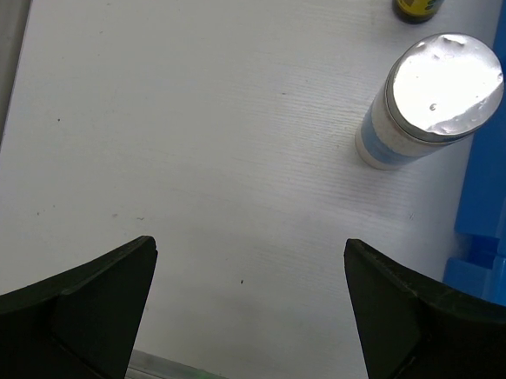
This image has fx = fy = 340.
> How far ahead along the tool axis is the short silver-lidded jar from the TCP in mm?
~81mm
> For alignment with the short silver-lidded jar, what lateral step should the arm take in mm?
101mm right
